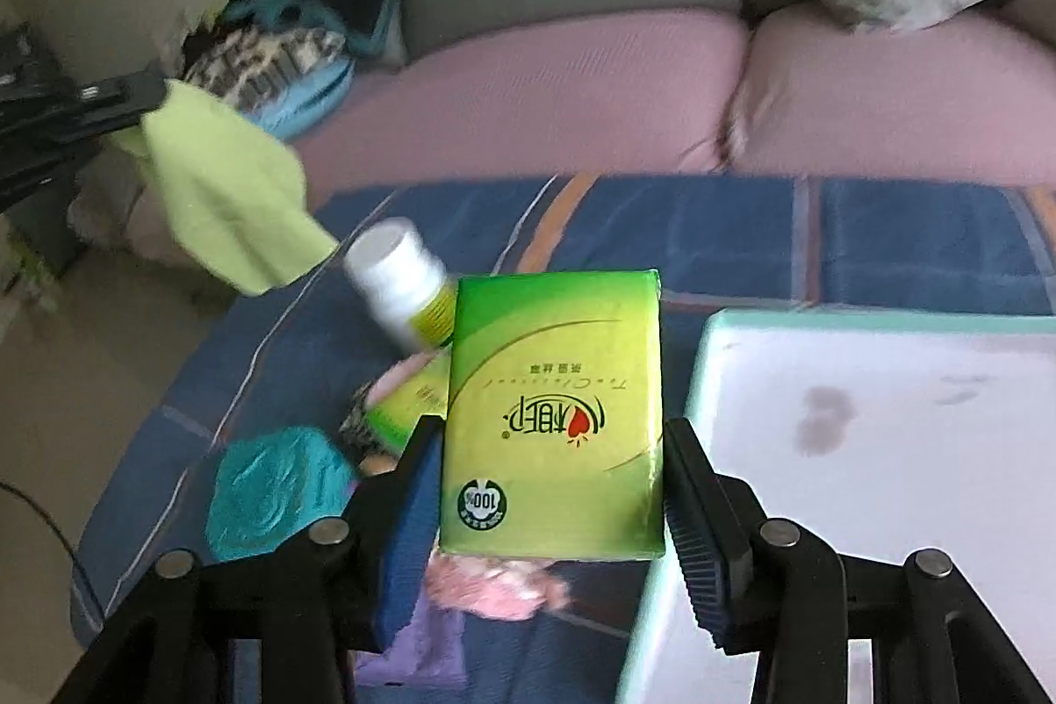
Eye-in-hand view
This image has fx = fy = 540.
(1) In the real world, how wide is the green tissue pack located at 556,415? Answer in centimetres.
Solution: 4.4cm
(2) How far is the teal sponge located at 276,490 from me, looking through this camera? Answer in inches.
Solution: 9.3in
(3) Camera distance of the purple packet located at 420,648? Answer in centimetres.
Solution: 22.6cm
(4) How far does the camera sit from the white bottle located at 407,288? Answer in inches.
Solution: 13.7in
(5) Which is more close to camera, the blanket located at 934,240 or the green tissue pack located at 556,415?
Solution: the green tissue pack
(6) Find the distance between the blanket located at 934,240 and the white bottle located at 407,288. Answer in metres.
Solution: 0.372m
